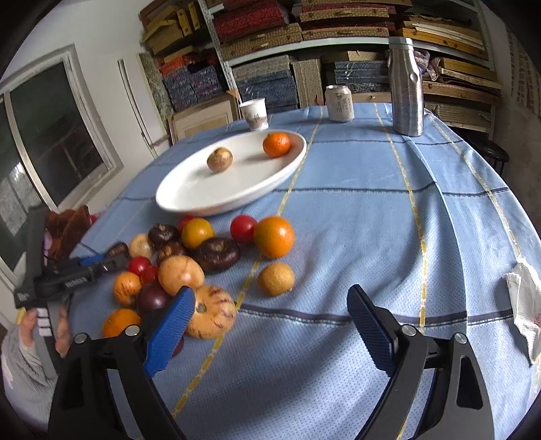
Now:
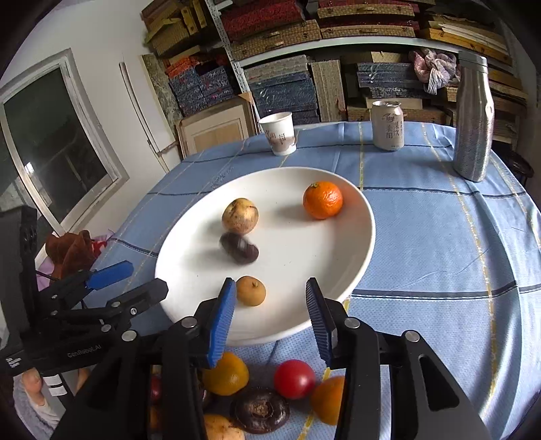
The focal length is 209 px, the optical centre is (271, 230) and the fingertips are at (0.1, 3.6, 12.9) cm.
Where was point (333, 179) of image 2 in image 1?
[285, 132]
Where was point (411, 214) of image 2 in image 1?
[344, 153]
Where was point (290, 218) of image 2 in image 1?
[255, 160]
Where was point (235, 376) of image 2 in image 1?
[201, 230]
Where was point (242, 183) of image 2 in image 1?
[223, 144]
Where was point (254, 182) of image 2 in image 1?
[232, 143]
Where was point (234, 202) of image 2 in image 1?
[216, 150]
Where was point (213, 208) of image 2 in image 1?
[200, 161]
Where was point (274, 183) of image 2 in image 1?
[246, 142]
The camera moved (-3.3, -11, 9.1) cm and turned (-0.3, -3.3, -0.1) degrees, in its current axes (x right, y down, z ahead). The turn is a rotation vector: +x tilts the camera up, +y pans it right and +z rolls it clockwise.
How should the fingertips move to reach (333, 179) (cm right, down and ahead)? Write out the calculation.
Match in image 1: (285, 132)
Lens distortion: too large to triangulate
Depth ~ 25.2 cm
Right of the camera ~ 7.8 cm
Down from the camera ~ -6.5 cm
Offset = (right, down, depth) - fingertips = (7.8, -6.5, 25.2) - (0.1, 3.6, 12.9) = (7.7, -10.1, 12.3) cm
Between the fingers? no
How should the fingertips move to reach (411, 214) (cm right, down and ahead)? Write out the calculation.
Match in image 1: (344, 153)
Lens distortion: too large to triangulate
Depth ~ 21.5 cm
Right of the camera ~ 17.2 cm
Down from the camera ~ -2.0 cm
Offset = (right, down, depth) - fingertips = (17.2, -2.0, 21.5) - (0.1, 3.6, 12.9) = (17.1, -5.6, 8.6) cm
Between the fingers? no
